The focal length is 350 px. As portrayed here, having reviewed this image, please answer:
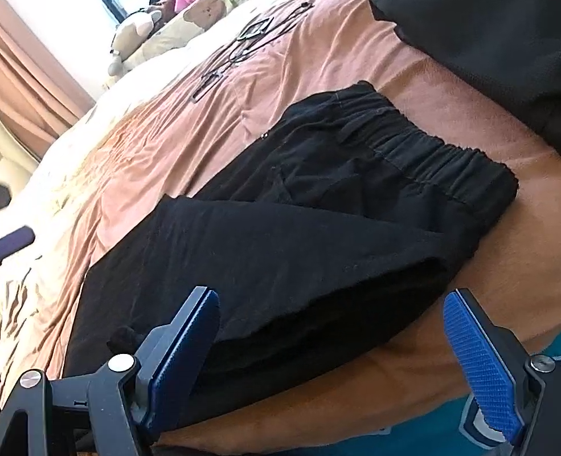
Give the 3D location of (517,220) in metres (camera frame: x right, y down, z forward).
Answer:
(0.143, -0.002, 0.190)

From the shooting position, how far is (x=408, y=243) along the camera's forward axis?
0.606 feet

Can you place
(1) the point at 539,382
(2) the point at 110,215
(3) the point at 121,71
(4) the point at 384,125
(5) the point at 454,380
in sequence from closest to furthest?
(1) the point at 539,382, (5) the point at 454,380, (4) the point at 384,125, (2) the point at 110,215, (3) the point at 121,71

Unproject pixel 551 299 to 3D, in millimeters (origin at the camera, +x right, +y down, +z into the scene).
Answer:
(161, 47, 175)

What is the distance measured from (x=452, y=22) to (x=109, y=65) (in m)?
1.65

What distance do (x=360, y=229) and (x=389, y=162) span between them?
0.07 meters

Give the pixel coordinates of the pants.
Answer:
(312, 259)

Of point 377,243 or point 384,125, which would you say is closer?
point 377,243

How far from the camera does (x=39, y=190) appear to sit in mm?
1211

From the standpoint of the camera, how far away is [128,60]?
147.5 cm

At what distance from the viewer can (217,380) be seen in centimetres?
21.8

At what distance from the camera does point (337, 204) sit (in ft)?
0.79

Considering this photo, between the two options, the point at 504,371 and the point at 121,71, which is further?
the point at 121,71

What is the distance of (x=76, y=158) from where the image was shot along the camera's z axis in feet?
3.70

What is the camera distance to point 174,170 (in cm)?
58.0

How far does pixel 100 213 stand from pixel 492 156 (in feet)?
2.33

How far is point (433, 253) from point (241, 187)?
0.20 m

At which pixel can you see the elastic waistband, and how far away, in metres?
[443,157], 0.223 metres

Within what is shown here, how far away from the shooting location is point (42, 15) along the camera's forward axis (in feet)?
4.15
